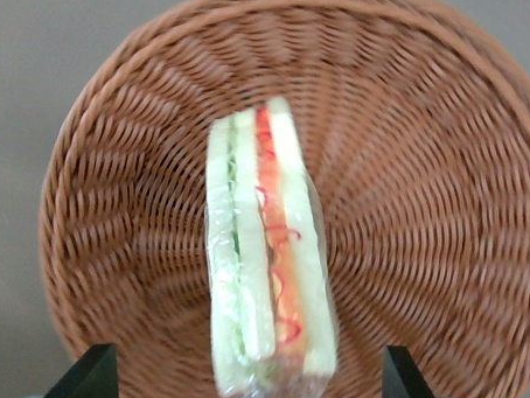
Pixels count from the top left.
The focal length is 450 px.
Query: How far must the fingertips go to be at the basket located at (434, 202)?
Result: 6 inches
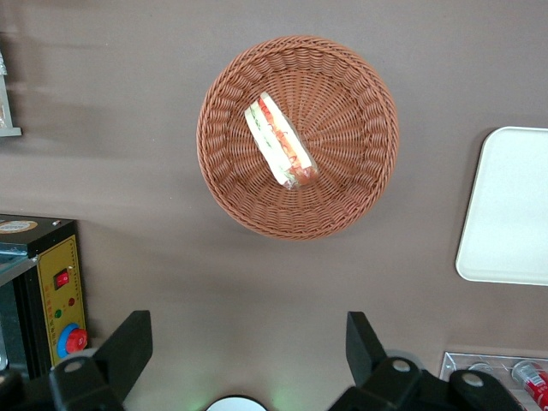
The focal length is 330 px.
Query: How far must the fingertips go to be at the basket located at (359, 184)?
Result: 16 inches
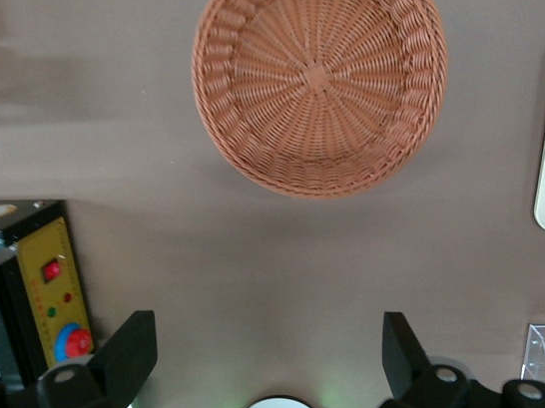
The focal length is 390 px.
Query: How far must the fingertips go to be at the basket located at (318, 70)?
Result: 15 inches
